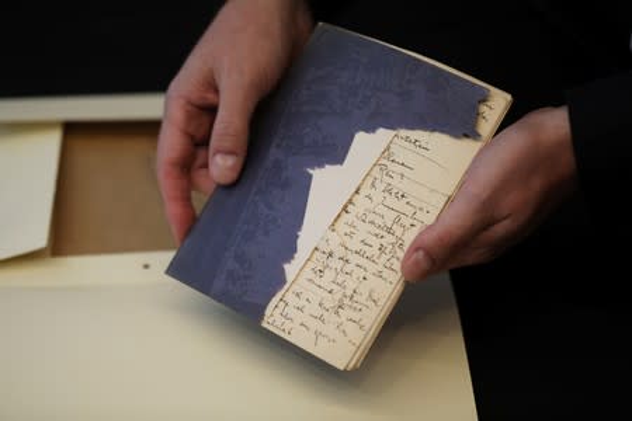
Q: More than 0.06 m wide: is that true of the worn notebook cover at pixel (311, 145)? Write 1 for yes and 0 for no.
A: 1
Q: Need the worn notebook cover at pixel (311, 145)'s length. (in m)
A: 0.204 m.
